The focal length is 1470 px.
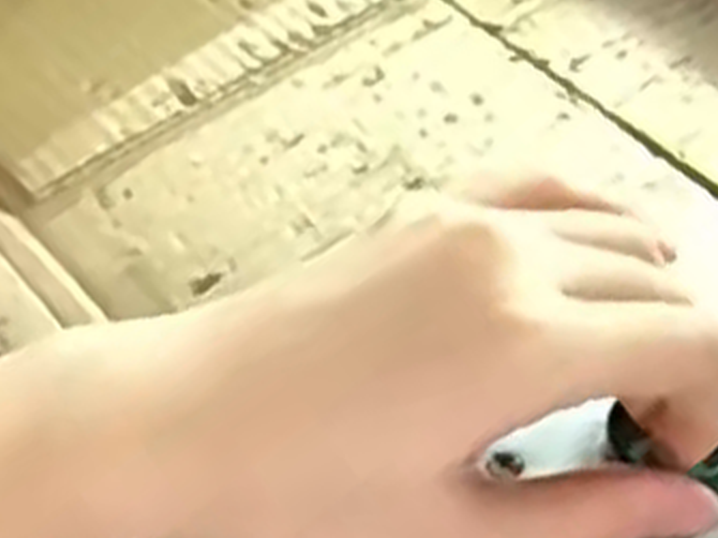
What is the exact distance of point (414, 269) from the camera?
266 millimetres

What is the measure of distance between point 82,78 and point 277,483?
24.9cm

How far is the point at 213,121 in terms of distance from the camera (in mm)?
468

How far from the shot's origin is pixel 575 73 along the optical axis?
18.97 inches

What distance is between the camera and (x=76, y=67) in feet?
1.612

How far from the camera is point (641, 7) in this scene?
19.82 inches

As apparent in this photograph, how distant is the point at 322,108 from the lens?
0.473 metres

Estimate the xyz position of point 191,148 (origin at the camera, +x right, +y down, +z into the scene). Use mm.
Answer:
(-53, -38, 461)

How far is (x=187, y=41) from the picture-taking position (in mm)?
490

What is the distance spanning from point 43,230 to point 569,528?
22.0 centimetres

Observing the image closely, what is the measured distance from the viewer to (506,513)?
28.1cm

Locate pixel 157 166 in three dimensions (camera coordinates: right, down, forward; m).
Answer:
(-0.063, -0.032, 0.457)

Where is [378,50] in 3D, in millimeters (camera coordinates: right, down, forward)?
(7, -74, 490)

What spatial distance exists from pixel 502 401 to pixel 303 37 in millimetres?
252

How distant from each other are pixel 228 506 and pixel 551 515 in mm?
61

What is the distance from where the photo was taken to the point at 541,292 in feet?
0.867
